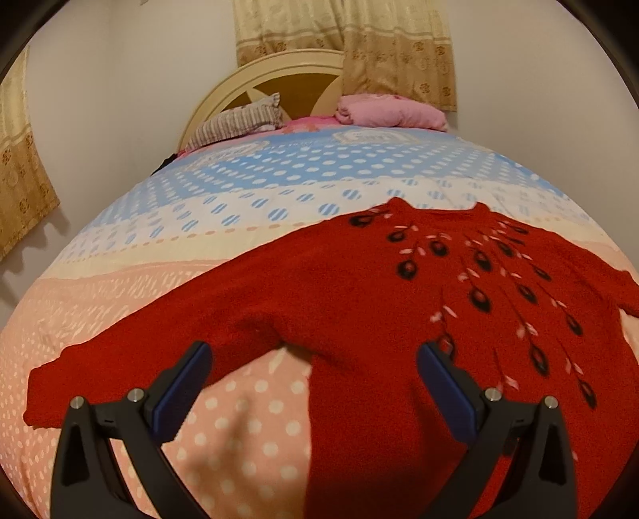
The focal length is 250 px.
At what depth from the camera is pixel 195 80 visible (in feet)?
4.046

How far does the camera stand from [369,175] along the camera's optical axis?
456 mm

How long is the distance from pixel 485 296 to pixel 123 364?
0.342 m

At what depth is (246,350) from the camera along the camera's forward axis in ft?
0.572

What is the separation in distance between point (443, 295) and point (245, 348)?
169 millimetres

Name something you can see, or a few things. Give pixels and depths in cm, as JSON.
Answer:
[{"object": "red sweater", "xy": [360, 300], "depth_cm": 19.3}, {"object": "bedspread", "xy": [248, 419], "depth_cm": 13.7}]

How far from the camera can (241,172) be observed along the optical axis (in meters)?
0.578

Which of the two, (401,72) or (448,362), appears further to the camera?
(401,72)

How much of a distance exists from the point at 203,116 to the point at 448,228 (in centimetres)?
183.3

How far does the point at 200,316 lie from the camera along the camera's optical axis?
0.202 meters

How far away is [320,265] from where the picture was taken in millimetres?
235

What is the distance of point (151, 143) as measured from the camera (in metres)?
1.511

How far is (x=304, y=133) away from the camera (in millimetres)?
974

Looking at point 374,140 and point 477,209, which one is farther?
point 374,140

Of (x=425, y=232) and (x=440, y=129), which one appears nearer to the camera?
(x=425, y=232)

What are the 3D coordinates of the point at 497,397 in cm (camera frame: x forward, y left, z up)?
(5.7, -6.3, -4.2)

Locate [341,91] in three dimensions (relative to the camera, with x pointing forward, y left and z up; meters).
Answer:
(1.294, -0.197, 1.204)

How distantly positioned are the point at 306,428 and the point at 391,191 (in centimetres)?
36.5
